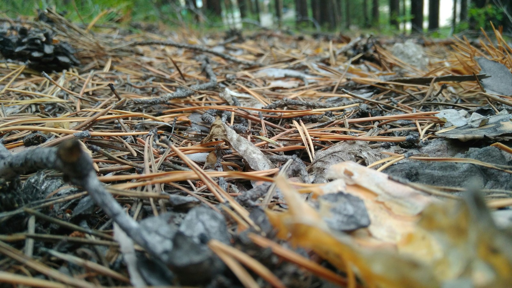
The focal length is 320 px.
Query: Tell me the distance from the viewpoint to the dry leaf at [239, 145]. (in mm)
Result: Roughly 140 mm.
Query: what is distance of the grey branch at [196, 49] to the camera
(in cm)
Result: Roughly 26.6 cm.
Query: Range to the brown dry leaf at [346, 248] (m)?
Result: Roughly 0.074 m.
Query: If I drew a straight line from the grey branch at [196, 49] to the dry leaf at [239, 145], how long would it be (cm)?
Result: Roughly 15.5 cm.
